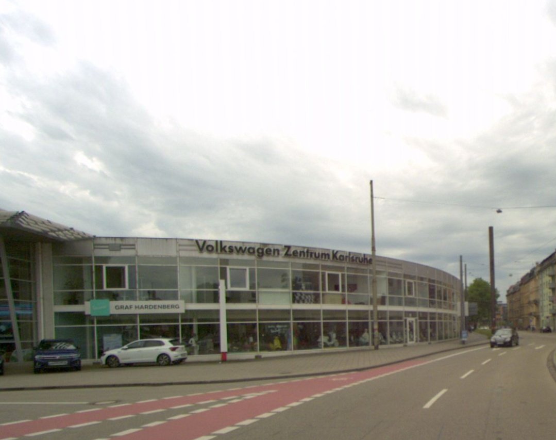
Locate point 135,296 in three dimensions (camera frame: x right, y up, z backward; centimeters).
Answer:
(-808, -477, -3161)

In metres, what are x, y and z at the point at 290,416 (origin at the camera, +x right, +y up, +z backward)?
(0.19, -3.96, -9.47)

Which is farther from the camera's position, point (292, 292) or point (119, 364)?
point (292, 292)

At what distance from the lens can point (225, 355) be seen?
27550 mm

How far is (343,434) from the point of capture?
7.28 m

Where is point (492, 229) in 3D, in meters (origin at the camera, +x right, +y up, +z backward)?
(23.32, -0.29, -49.26)

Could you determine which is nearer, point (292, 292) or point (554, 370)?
point (554, 370)

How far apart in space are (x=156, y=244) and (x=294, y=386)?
1740 cm

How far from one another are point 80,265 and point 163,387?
16734mm

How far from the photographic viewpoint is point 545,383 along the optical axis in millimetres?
11335

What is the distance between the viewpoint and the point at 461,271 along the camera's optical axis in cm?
3879

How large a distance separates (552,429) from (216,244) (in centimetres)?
2630

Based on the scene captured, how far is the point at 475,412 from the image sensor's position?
797cm

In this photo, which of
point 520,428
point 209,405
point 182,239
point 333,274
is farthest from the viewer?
point 333,274

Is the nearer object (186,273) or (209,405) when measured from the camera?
(209,405)

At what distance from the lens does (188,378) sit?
797 inches

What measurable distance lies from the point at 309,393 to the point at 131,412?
14.2 feet

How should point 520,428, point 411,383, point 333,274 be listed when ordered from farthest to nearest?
point 333,274 → point 411,383 → point 520,428

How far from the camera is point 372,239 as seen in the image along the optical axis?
113ft

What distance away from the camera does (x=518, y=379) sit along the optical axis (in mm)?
12728

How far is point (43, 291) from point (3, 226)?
4.93 m

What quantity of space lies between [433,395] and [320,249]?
890 inches

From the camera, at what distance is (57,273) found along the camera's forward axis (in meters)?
31.6
